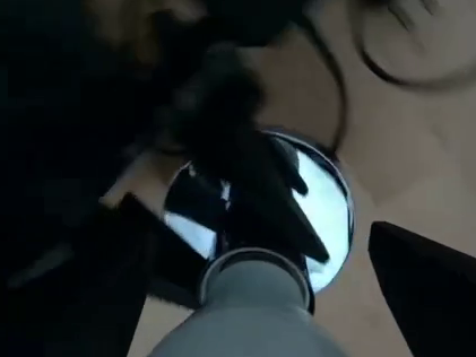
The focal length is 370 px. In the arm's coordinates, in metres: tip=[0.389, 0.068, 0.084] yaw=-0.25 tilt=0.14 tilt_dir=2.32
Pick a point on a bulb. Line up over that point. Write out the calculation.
Bulb: pixel (248, 325)
Spot straight below the gripper: (263, 207)
Gap right in the image: about -0.002 m
Gap up in the image: about -0.003 m
Image right, in the arm's axes = (cos(yaw), sin(yaw)) = (cos(-0.25), sin(-0.25)) = (0.969, -0.247)
Image up, in the arm's axes = (-sin(yaw), cos(yaw)) = (0.247, 0.969)
Move = gap right * image right + gap up * image up = -0.002 * (0.969, -0.247) + (-0.003) * (0.247, 0.969) = (-0.003, -0.002) m
New position = tip + move = (0.389, 0.068) + (-0.003, -0.002) = (0.386, 0.066) m
Length of the move = sqrt((-0.003)^2 + (-0.002)^2) = 0.004 m
Already lined up (within 0.02 m)? 0.004 < 0.02, so yes
